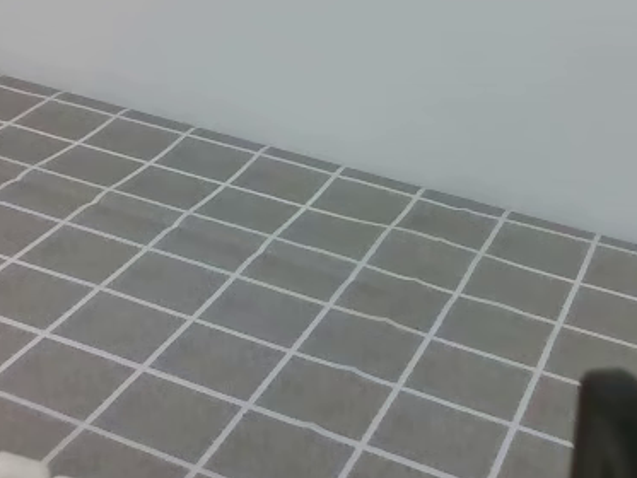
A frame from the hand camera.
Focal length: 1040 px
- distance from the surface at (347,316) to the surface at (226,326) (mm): 55
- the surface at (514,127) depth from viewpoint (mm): 535
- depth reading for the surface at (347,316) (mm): 465
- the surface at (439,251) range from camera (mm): 523
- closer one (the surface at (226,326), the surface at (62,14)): surface at (226,326)
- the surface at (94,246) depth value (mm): 498
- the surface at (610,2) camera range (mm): 480
